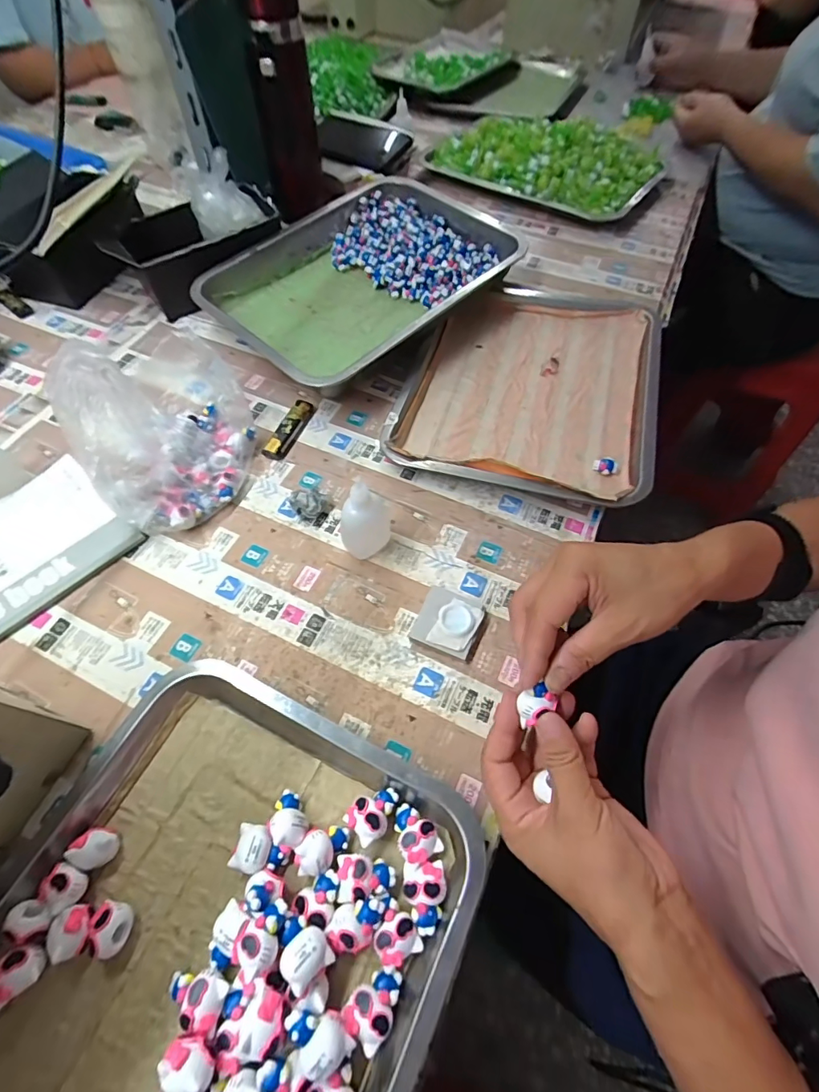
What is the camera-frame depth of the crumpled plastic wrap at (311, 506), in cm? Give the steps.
Edges: (289, 505), (329, 505)
Physical span across the line of sight: about 3.8 cm
Span in the image = 329 - 289 = 40 px
Focal length: about 470 px
Depth = focal length * physical span / span in the image = 470 * 3.8 / 40 = 44.6 cm
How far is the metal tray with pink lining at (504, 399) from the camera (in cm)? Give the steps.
Edges: (381, 434), (655, 434)
Physical span across the line of sight: about 30.7 cm
Span in the image = 655 - 381 = 274 px
Depth = focal length * physical span / span in the image = 470 * 30.7 / 274 = 52.7 cm
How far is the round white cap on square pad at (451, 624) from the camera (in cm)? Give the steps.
Edges: (419, 611), (479, 635)
Physical span across the line of sight: about 5.3 cm
Span in the image = sqrt((479 - 419)^2 + (635 - 611)^2) = 65 px
Depth = focal length * physical span / span in the image = 470 * 5.3 / 65 = 38.3 cm
